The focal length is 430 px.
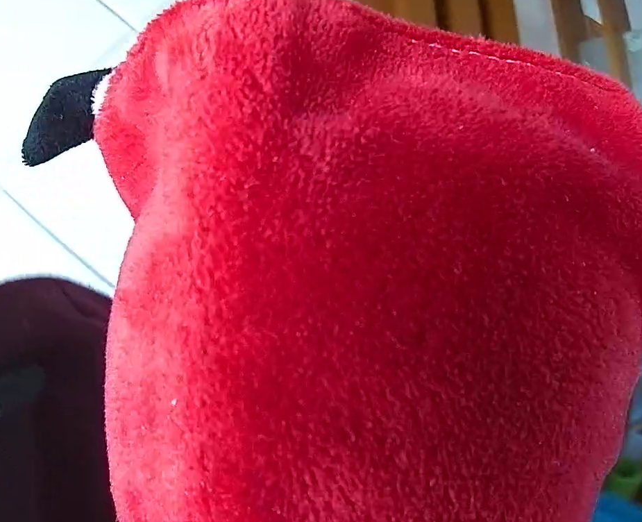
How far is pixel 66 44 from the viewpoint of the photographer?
735 millimetres

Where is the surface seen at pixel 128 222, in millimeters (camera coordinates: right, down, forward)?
(-398, -93, 828)

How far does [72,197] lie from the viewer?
30.62 inches

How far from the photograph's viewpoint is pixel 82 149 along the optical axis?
0.779m

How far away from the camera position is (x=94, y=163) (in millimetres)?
790

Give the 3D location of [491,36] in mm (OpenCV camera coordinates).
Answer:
(424, -614, 955)

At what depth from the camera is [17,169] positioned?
72.4 centimetres

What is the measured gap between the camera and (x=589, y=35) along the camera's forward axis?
1.182 metres

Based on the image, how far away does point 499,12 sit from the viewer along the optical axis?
95.2 centimetres

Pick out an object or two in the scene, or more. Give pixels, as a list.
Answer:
- pink pig plush (377,310)

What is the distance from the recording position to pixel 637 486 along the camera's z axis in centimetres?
94.3
